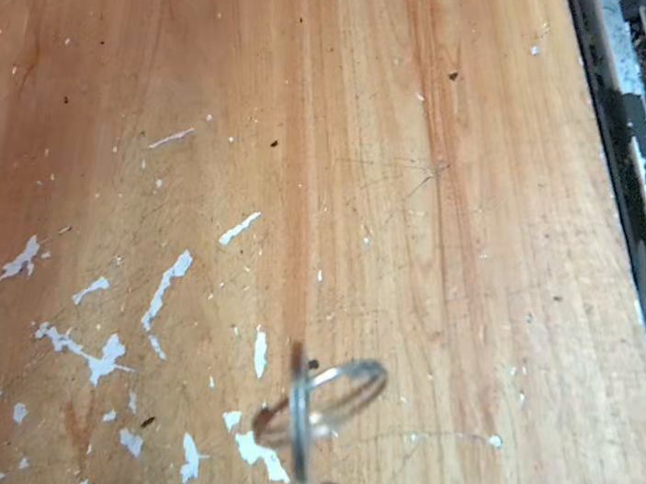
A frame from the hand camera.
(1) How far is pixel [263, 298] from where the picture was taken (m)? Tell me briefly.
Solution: About 0.239 m from the camera.
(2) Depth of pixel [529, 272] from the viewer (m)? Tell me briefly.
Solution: 0.237 m from the camera.
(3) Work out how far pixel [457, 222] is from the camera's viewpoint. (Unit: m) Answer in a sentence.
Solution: Its depth is about 0.245 m.
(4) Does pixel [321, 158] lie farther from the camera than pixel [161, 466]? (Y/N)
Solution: Y.
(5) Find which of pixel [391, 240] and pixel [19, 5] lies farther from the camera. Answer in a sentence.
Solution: Pixel [19, 5] is more distant.
